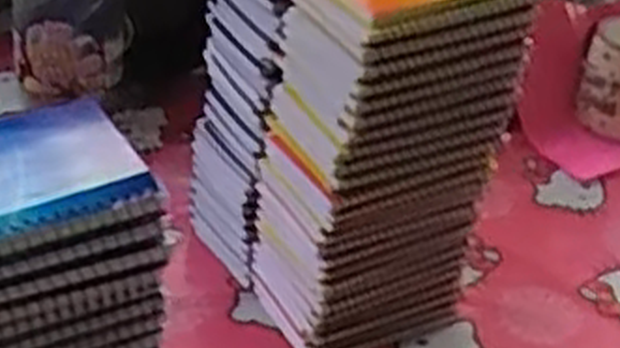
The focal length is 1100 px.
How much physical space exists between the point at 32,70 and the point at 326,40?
0.366m

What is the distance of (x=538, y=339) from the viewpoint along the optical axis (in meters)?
0.843

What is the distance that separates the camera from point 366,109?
66.2cm

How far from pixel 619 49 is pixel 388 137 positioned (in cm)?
42.2

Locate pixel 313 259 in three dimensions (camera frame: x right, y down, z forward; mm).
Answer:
(2, 57, 736)

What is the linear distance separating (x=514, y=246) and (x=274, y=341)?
0.761ft

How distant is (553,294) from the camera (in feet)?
2.921

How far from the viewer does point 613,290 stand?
0.893 meters

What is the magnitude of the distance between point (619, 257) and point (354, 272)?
11.42 inches

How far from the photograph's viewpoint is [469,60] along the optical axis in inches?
27.02

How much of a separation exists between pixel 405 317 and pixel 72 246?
1.314 feet

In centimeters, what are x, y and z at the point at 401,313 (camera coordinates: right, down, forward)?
(6.6, 10.1, 80.4)

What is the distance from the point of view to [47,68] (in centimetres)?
98.1

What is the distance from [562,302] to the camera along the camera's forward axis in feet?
2.898

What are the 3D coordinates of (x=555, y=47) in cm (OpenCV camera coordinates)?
(23.5, -12.1, 110.1)

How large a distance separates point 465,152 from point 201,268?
0.832 ft

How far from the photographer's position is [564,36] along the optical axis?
1.118 meters

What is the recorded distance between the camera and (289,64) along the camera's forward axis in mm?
731
